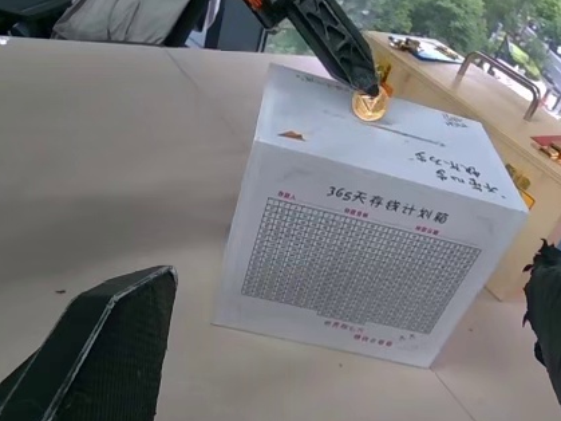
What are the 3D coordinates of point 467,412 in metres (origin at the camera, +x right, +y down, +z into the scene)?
(0.127, 0.137, 0.346)

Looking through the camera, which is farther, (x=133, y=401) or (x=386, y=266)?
(x=386, y=266)

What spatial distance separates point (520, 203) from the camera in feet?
1.03

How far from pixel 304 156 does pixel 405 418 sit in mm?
180

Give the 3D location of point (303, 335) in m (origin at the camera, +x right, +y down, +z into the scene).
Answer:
(0.016, 0.087, 0.364)

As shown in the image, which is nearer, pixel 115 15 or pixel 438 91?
pixel 438 91

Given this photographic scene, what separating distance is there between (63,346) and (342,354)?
316mm

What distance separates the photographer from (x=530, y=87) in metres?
0.49

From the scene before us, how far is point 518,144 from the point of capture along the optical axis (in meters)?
0.42

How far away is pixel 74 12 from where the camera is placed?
0.99 metres

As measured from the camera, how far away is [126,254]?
388 millimetres

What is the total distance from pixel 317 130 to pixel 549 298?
0.23 metres

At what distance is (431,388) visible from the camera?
1.166 feet

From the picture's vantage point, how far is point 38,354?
67 millimetres

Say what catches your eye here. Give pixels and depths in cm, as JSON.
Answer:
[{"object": "gold coin", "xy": [372, 103], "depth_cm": 34.9}]

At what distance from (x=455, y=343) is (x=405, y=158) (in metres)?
0.16

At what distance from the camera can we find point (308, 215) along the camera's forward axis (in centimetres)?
31.5

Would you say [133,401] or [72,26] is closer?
[133,401]
